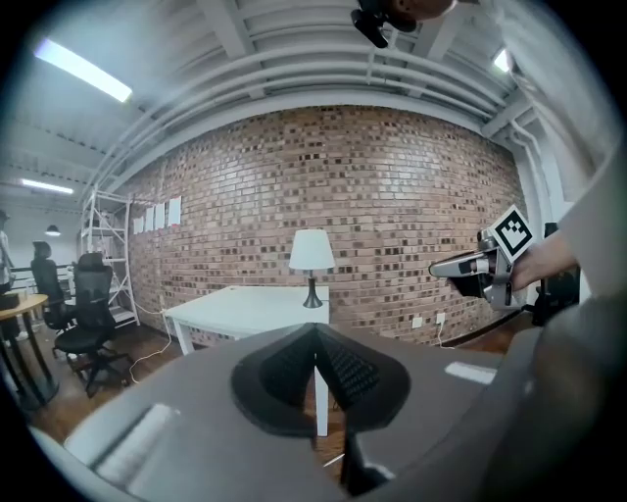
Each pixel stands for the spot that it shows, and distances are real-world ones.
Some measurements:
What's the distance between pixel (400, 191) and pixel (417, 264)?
approximately 0.589 m
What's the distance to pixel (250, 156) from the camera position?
approximately 1.117 m
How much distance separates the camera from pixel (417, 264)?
approximately 1.009 m
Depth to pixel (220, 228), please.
approximately 1.140 m
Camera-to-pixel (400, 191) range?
approximately 1.018 m
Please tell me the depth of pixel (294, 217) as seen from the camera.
approximately 1.086 m
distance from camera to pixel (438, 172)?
approximately 0.982 m
